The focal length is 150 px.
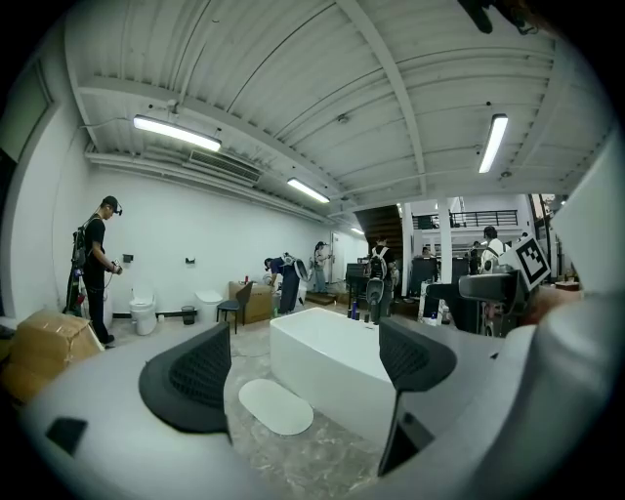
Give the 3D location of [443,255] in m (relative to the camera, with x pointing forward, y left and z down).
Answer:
(2.354, -2.730, 0.087)

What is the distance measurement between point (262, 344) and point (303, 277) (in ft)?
4.444

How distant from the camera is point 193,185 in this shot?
2.213m

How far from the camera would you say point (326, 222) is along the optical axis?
4.839m

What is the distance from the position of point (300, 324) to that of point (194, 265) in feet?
7.433

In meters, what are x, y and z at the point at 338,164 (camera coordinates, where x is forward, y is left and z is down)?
(2.366, -0.533, -1.538)

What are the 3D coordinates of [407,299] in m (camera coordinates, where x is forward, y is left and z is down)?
(2.914, -2.275, 1.107)

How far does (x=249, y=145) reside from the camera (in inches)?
74.85

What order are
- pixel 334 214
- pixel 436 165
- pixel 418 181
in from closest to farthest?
pixel 436 165, pixel 418 181, pixel 334 214

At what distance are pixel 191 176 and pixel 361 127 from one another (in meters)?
2.723

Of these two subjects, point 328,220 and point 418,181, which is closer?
point 418,181

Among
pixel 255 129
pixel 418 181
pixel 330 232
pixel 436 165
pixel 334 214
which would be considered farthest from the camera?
pixel 330 232

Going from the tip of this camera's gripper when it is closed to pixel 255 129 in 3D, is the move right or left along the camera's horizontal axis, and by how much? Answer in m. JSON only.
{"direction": "left", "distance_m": 0.690}

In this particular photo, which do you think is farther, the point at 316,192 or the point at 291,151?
the point at 316,192

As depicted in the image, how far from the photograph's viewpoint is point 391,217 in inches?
150.82

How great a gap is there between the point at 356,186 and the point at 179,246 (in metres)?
3.752

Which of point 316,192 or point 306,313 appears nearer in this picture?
point 306,313

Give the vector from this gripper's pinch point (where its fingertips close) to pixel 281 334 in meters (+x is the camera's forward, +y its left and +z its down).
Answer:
(1.019, 0.230, 0.647)

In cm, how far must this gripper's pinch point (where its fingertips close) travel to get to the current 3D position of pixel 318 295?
405.9

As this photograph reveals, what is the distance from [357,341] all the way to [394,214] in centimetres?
367.9

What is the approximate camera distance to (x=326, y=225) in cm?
539.3

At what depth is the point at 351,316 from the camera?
1.428 m

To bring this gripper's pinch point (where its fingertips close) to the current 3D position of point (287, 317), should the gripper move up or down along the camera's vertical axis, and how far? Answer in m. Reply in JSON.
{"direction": "down", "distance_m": 0.629}

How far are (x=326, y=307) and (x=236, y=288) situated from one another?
2.124m

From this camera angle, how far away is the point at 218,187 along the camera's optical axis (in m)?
2.378

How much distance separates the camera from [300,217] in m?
4.379

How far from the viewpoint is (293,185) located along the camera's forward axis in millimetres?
2484
